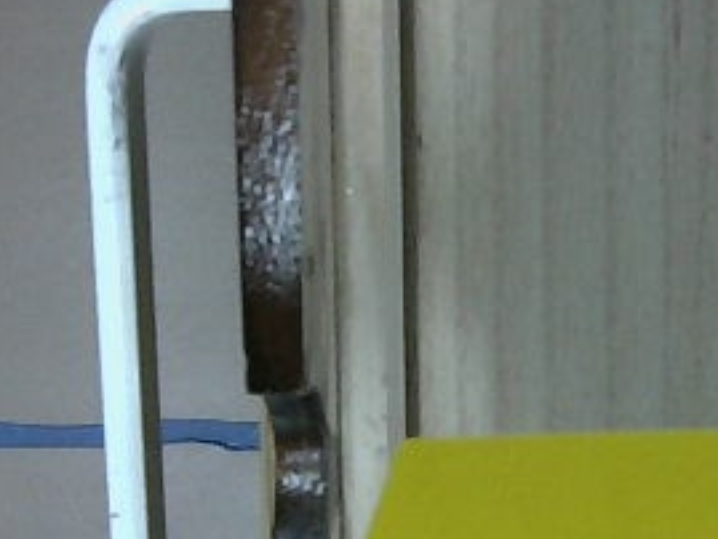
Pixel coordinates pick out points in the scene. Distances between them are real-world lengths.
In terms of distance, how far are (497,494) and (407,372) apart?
0.124 m

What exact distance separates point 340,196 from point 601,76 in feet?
0.216

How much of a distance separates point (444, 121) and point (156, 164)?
6.00 inches

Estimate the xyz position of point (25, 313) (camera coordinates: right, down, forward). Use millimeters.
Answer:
(-101, 13, 393)

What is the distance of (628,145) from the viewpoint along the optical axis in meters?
0.248

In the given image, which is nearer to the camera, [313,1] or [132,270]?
[313,1]

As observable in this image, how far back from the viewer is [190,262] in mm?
387

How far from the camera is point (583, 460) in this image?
0.484ft

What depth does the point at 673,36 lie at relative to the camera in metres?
0.242

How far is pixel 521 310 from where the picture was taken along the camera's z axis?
10.10 inches

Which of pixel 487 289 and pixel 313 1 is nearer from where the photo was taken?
pixel 313 1

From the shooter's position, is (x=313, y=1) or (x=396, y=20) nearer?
(x=313, y=1)

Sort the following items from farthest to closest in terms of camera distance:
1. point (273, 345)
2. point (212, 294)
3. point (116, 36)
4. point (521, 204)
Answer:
point (212, 294) > point (521, 204) > point (116, 36) > point (273, 345)

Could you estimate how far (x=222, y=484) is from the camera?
0.401 meters

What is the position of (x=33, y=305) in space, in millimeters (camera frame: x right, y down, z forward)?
(-99, 11, 392)

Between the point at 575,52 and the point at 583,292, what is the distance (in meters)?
0.050

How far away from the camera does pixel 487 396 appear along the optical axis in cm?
26.1

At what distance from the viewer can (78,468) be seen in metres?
0.402

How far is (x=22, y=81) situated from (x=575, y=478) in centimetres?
27.9

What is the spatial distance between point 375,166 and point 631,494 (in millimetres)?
95

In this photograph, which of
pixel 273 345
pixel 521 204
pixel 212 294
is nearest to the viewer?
pixel 273 345

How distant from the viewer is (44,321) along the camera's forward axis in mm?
393

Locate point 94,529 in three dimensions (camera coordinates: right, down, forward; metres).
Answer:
(-0.083, 0.082, 0.406)
